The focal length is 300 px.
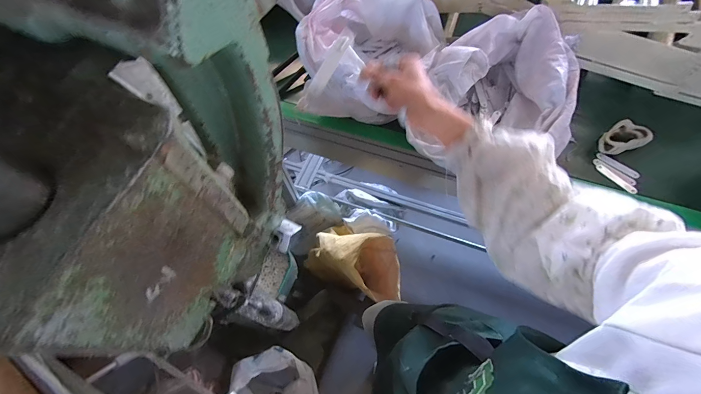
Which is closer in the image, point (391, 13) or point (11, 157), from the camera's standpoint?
point (11, 157)

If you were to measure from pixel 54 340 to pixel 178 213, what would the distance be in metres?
0.06

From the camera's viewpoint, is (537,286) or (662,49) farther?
(662,49)

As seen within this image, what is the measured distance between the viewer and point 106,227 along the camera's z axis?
0.12 metres

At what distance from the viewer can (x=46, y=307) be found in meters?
0.11

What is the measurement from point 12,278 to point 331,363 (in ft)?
4.29

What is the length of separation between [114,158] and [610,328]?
0.29 m

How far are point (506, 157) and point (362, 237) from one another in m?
0.80

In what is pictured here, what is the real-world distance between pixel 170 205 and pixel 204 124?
2.85 inches

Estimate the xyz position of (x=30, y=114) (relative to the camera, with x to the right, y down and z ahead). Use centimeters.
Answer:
(-14.6, -3.8, 13.9)

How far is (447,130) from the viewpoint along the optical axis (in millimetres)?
379

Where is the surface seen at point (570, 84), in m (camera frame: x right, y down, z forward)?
(0.451, -0.230, 0.623)

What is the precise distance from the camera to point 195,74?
0.571 feet

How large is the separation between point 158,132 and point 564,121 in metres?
0.71

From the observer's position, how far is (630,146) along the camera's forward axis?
0.68 m

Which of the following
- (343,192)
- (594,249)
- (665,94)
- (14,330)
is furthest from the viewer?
(343,192)

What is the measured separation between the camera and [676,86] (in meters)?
0.73

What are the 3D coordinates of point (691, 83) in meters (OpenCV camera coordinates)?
(0.797, -0.265, 0.712)

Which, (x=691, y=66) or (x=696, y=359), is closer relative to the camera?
(x=696, y=359)

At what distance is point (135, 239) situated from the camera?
13.2 centimetres

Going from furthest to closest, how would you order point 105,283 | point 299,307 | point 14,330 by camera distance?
point 299,307
point 105,283
point 14,330

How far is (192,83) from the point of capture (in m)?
0.17

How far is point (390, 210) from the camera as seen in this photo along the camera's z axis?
1.45m
